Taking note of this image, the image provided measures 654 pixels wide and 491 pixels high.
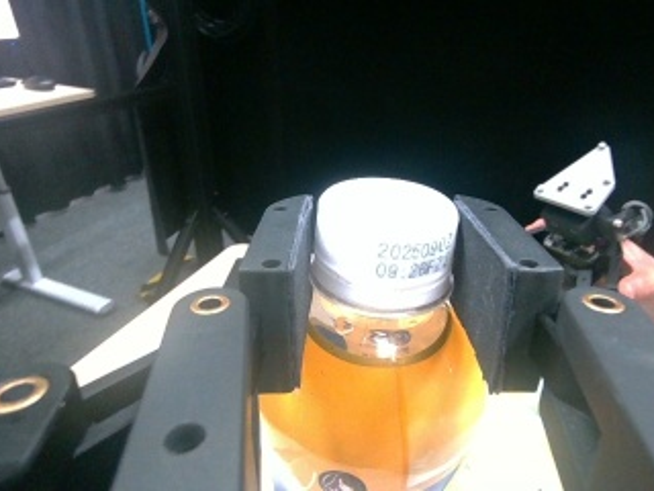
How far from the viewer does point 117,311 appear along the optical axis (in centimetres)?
161.2

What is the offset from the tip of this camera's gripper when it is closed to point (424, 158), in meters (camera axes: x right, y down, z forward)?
(0.260, -0.237, 1.113)

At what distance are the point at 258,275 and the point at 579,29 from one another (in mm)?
1099

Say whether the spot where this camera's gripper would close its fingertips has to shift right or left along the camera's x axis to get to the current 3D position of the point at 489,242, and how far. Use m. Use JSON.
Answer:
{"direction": "right", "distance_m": 0.020}

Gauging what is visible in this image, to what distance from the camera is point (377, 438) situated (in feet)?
0.32

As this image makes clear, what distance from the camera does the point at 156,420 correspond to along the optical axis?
52mm

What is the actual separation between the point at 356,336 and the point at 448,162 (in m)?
1.16

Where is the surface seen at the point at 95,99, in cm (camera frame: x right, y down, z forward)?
(-62.5, -39.5, 123.3)

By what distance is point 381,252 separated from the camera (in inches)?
3.48

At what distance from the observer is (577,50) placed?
92.5 centimetres

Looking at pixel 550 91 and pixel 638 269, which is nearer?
pixel 638 269

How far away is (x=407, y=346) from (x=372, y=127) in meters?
1.23

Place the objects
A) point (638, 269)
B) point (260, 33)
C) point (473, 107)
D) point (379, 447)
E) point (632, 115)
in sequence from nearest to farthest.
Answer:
point (379, 447) → point (638, 269) → point (632, 115) → point (473, 107) → point (260, 33)

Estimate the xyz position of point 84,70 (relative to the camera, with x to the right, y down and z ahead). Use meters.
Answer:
(-1.211, -0.878, 2.290)

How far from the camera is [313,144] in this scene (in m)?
1.40

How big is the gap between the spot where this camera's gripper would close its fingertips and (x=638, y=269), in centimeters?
36.3

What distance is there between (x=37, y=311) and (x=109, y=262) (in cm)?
34.3

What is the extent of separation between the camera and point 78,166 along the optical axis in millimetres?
2328

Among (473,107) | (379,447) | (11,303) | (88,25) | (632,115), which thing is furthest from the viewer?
(88,25)

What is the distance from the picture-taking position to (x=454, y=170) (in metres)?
1.18

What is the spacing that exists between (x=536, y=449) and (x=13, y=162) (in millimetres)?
2389

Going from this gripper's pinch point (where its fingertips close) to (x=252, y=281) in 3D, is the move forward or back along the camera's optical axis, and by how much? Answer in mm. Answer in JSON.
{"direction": "back", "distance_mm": 29}

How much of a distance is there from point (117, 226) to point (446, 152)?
5.482 ft

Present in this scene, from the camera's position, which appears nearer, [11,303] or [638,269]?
[638,269]

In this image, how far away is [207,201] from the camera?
160.0 cm

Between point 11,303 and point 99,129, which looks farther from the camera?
point 99,129

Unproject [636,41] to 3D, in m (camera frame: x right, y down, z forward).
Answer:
(0.631, -0.415, 0.860)
